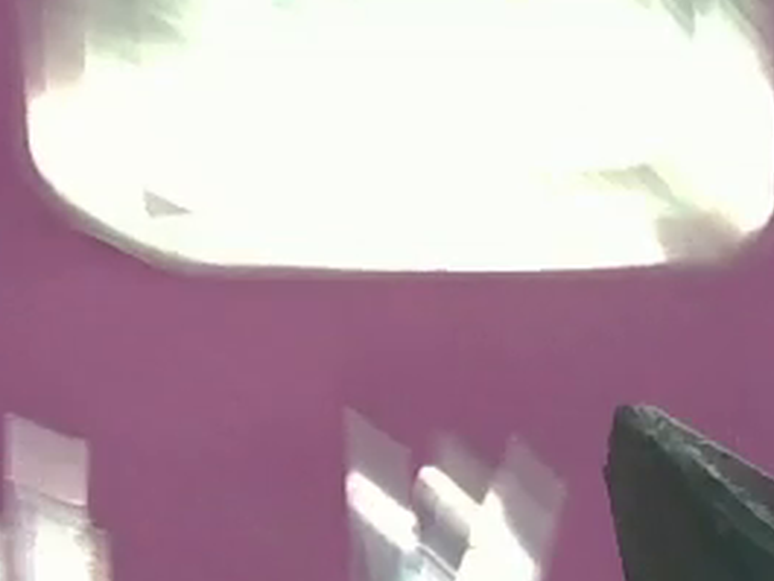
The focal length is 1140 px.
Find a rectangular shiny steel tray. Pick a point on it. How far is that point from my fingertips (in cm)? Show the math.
Where the fingertips would meet: at (274, 428), depth ≈ 14.8 cm
Rectangular shiny steel tray: at (401, 13), depth ≈ 39.6 cm
Ahead = object depth − fingertip depth = 39.6 − 14.8 = 24.8 cm
Right of the fingertips ≈ 3.0 cm
Down from the fingertips ≈ -10.3 cm
Total distance = √(ahead² + right² + down²) = √(24.8² + 3.0² + (-10.3)²) = 27.0 cm
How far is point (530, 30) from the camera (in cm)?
40.3
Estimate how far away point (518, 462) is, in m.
0.40
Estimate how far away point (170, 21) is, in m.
0.38
